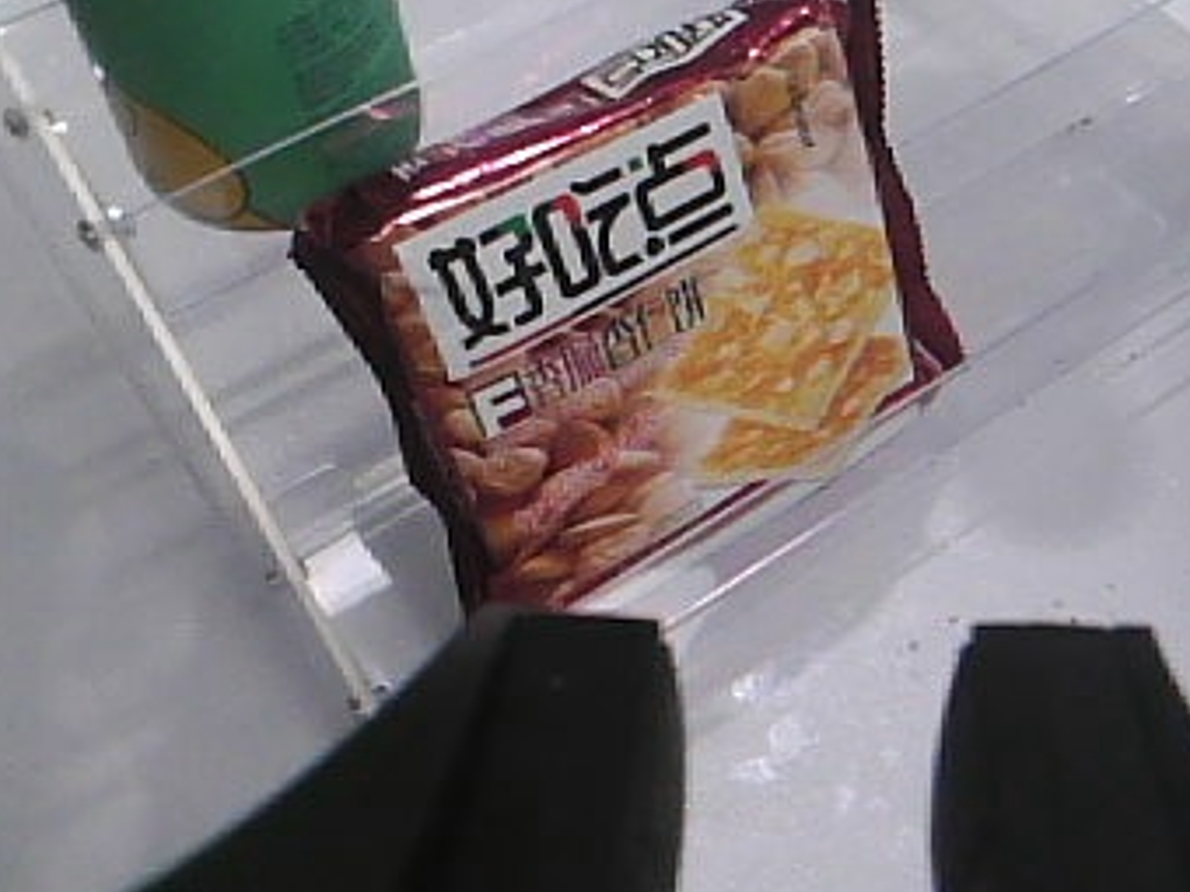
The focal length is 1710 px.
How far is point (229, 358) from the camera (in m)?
0.498
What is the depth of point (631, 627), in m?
0.114
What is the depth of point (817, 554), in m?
0.446
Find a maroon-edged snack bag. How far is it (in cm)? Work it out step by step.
Location: (635, 309)
Edges: (397, 425), (898, 175)
Apparent span = √((898 - 397)² + (425 - 175)²) = 560 px
Actual span ≈ 13.6 cm
Distance from the camera = focal length · actual span / apparent span = 1710 · 13.6 / 560 = 41.5 cm
